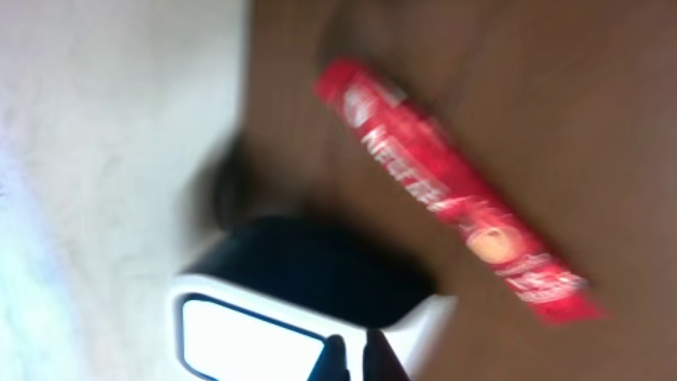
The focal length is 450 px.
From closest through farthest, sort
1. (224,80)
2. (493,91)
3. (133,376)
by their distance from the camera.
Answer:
(493,91) → (224,80) → (133,376)

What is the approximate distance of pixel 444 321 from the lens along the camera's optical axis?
244mm

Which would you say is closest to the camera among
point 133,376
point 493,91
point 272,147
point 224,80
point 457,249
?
point 493,91

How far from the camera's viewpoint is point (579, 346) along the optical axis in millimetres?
202

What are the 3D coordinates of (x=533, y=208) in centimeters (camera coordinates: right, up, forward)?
(8.3, -0.8, 19.0)

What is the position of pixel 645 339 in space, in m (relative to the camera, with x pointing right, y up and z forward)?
(0.128, -0.062, 0.183)

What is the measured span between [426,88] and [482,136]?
0.031m

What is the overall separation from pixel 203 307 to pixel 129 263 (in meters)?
0.058

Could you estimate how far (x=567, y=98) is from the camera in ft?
0.546

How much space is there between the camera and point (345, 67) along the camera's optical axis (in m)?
0.217

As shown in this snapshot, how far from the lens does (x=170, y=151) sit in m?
0.232

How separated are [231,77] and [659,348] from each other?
0.236m

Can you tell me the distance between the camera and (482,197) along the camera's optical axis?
198 millimetres

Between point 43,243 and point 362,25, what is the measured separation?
166 millimetres

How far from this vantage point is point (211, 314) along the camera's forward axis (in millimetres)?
216

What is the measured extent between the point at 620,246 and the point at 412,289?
9.7 centimetres

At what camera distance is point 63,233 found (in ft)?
0.649

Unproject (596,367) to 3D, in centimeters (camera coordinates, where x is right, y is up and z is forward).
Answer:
(11.8, -8.1, 20.1)

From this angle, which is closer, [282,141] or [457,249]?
[457,249]

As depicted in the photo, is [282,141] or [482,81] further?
[282,141]

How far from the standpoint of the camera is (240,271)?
0.726 feet

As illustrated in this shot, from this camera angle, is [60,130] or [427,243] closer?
[60,130]

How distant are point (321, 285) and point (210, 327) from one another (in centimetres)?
5.8
